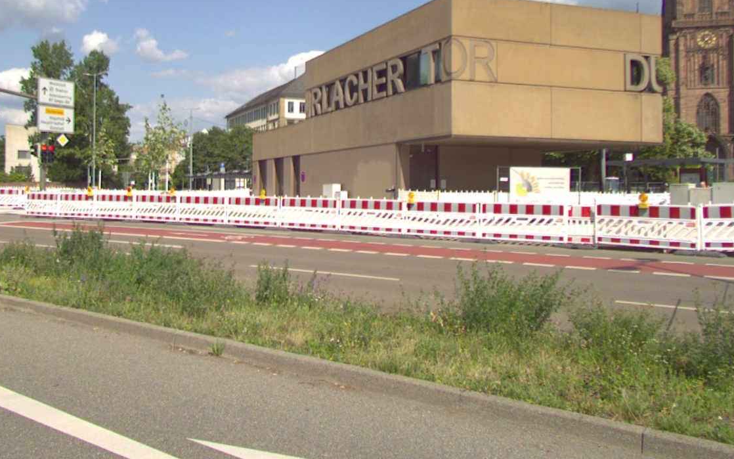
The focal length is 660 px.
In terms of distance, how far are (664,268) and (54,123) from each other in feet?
81.3

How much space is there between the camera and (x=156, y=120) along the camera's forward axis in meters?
31.3

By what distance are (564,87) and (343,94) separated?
9.91m

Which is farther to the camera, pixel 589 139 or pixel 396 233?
pixel 589 139

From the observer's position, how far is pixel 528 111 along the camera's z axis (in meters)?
23.4

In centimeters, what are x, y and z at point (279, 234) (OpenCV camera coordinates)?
(-268, 16, 1998)

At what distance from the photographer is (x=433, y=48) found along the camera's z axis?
22714mm

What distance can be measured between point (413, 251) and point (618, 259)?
13.0 feet

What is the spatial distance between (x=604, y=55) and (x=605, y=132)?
8.82ft

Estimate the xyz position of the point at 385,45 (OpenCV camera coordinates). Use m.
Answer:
(0.74, -7.02, 25.71)

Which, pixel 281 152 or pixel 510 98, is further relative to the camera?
pixel 281 152

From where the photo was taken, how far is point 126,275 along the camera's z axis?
8.42m

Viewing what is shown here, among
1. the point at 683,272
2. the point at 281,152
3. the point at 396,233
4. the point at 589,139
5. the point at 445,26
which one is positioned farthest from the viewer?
the point at 281,152

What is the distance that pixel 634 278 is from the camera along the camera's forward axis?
37.0ft

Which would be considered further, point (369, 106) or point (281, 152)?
point (281, 152)

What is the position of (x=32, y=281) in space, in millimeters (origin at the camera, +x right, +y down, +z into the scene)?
(-4773, 755, 8875)

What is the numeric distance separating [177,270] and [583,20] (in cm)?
2060

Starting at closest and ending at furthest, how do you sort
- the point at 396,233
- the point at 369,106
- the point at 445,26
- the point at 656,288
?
the point at 656,288
the point at 396,233
the point at 445,26
the point at 369,106

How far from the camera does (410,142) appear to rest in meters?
24.5

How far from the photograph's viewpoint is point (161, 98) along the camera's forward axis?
31.8m

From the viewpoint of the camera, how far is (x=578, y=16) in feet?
79.6

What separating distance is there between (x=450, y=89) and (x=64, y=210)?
18.7 meters

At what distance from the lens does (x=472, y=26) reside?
2222 cm
